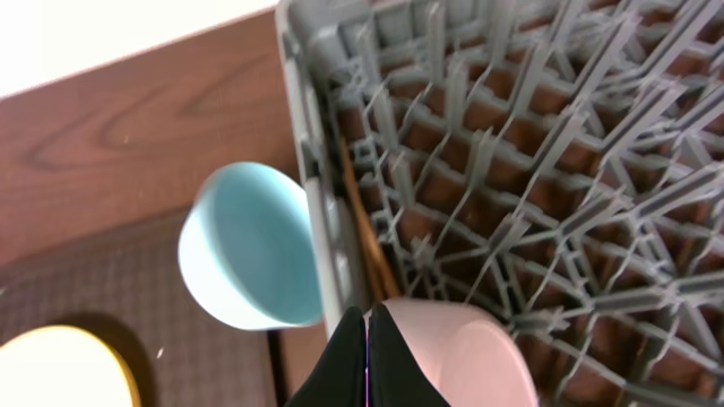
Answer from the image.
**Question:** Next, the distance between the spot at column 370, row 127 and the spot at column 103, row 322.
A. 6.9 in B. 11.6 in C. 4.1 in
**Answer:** B. 11.6 in

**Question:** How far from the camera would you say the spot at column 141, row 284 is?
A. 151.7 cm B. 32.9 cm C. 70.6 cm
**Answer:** B. 32.9 cm

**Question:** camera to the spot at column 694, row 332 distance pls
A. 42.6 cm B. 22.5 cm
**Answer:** B. 22.5 cm

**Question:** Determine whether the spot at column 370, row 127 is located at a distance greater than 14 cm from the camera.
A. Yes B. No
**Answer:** A. Yes

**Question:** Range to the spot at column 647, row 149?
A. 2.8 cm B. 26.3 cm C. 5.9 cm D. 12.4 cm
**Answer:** B. 26.3 cm

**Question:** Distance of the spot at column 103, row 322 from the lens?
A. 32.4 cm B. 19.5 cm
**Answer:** A. 32.4 cm

